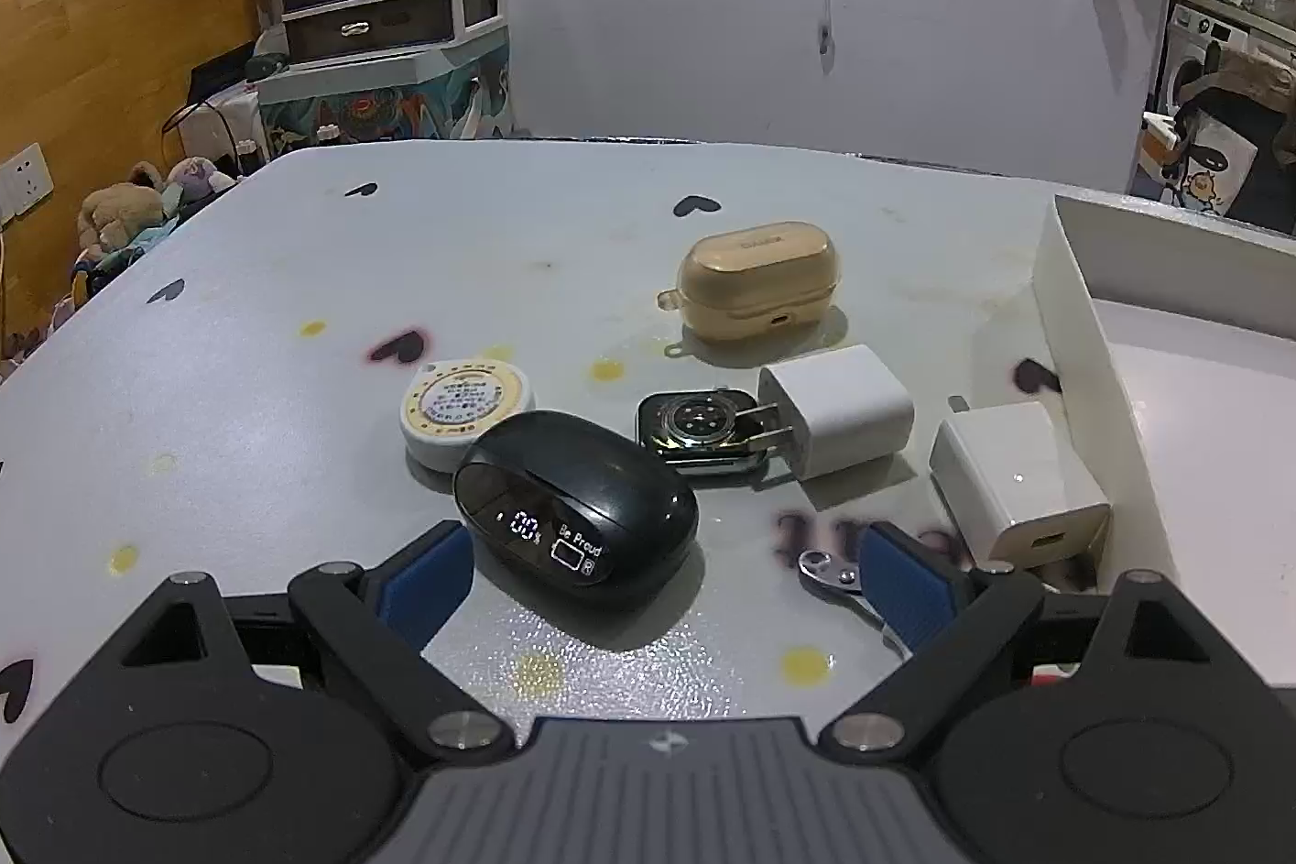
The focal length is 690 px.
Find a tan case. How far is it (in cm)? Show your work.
Location: (761, 279)
Opposite edges: (657, 303), (838, 262)
Size in the image = √((838 - 657)² + (303 - 262)²) = 186 px
Physical size ≈ 7.9 cm
Depth = focal length × physical size / size in the image = 690 × 7.9 / 186 = 29.3 cm
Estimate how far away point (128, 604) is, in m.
0.180
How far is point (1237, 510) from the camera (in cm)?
19.0
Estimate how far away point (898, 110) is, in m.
0.998
